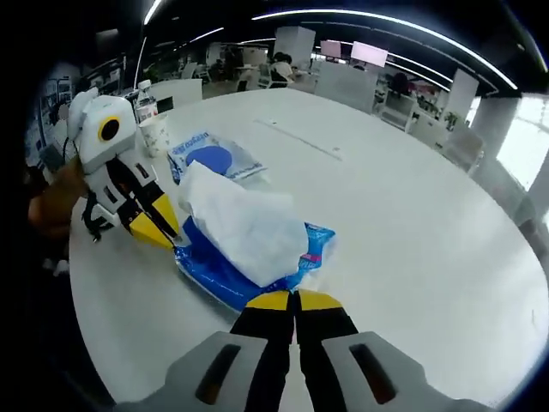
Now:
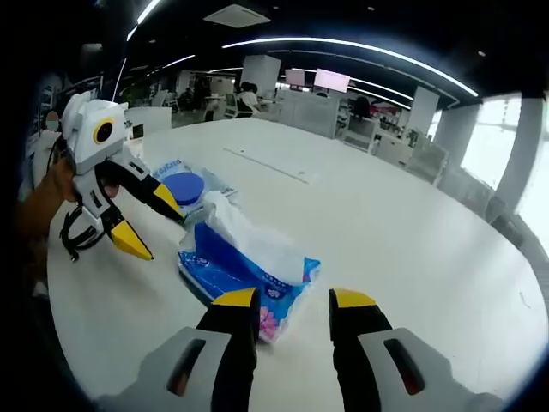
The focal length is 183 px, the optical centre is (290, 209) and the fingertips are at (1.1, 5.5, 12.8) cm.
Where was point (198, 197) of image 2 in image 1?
[224, 173]
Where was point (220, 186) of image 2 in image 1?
[247, 161]
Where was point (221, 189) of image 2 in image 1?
[249, 164]
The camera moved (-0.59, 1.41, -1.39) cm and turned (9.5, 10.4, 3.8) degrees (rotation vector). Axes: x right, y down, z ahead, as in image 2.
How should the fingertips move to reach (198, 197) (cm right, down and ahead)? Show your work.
In image 1: (224, 173)
Lens distortion: too large to triangulate
Estimated depth ≈ 27.5 cm
Right of the camera ≈ -15.2 cm
Down from the camera ≈ -2.0 cm
Offset = (right, down, depth) - fingertips = (-15.2, -2.0, 27.5) - (1.1, 5.5, 12.8) = (-16.3, -7.5, 14.7) cm
If I closed now, would that point be between the fingertips? no
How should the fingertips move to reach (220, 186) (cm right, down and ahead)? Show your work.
In image 1: (247, 161)
Lens distortion: too large to triangulate
Estimated depth ≈ 29.9 cm
Right of the camera ≈ -12.2 cm
Down from the camera ≈ -4.0 cm
Offset = (right, down, depth) - fingertips = (-12.2, -4.0, 29.9) - (1.1, 5.5, 12.8) = (-13.3, -9.5, 17.1) cm
If I closed now, would that point be between the fingertips? no
